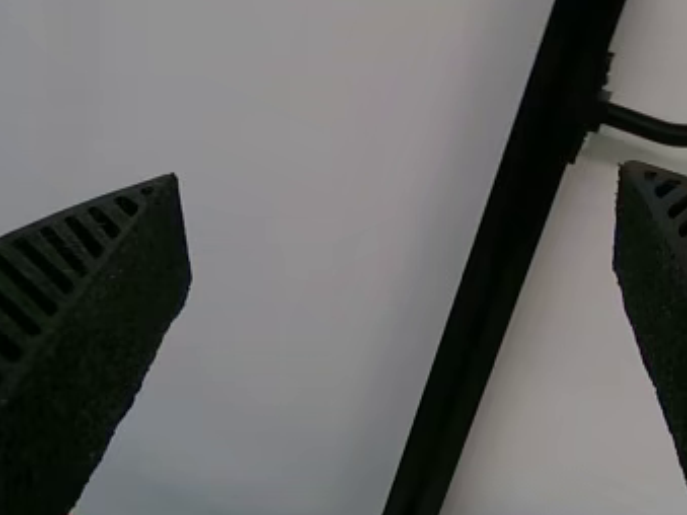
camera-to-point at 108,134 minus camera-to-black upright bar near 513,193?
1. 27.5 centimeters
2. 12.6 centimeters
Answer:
2
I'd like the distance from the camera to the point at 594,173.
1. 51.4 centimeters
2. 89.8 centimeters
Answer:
1
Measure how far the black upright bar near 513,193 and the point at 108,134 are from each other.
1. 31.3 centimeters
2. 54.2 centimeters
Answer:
1
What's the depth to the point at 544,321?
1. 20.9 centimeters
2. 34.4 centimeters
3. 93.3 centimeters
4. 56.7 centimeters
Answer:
4
